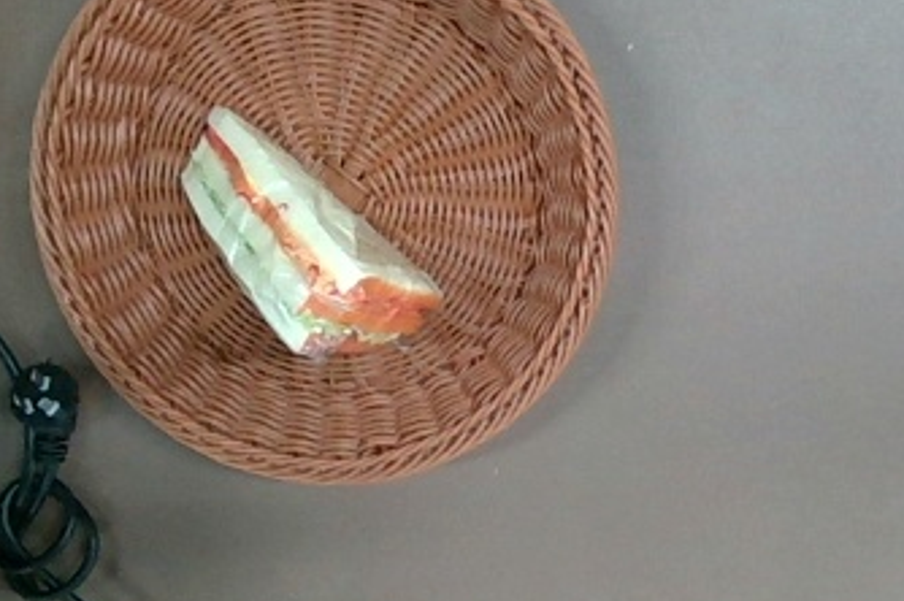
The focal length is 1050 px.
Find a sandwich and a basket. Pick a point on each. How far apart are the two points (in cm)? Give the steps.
Sandwich: pixel (304, 236), depth ≈ 47.7 cm
Basket: pixel (458, 52), depth ≈ 54.4 cm
Offset in the image plane ≈ 12.4 cm
Depth offset = 54.4 − 47.7 = 6.7 cm
Total distance = √(offset in the image plane² + depth offset²) = √(12.4² + 6.7²) = 14.1 cm
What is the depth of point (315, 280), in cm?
46.6
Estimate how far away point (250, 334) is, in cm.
58.0
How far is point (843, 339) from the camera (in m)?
0.602
